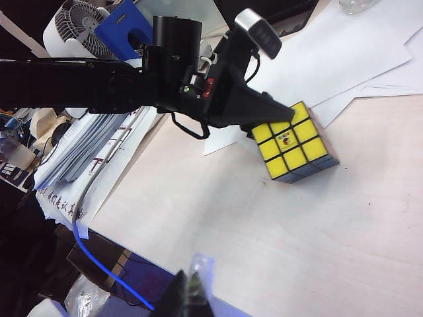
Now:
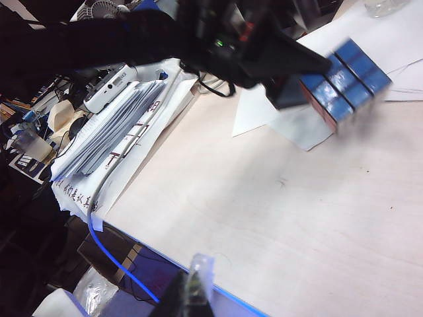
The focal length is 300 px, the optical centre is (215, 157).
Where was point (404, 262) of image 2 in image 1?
[382, 258]
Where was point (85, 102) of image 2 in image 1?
[66, 107]
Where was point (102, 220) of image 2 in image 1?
[87, 228]
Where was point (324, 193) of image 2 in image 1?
[305, 192]
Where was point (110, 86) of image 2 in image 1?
hidden
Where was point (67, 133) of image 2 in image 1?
[50, 139]
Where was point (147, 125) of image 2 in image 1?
[130, 129]
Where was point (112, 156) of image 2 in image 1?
[96, 161]
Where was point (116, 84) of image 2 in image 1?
hidden
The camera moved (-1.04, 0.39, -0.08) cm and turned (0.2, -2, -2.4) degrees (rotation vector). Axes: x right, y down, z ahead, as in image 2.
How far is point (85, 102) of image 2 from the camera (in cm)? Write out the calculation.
Same point in image 1: (66, 107)
Lens distortion: small
With the camera's turn undone = (66, 107) rotated by (-0.2, 2, 2.4) degrees = (81, 103)
Parallax in x = 81 − 85 = -4 px, too small to triangulate
Depth by eye ≈ 81.2 cm
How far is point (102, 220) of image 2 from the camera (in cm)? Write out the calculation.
Same point in image 1: (87, 228)
Lens distortion: small
With the camera's turn undone = (87, 228) rotated by (-0.2, 2, 2.4) degrees = (96, 223)
Parallax in x = 96 − 102 = -6 px, too small to triangulate
Depth by eye ≈ 59.6 cm
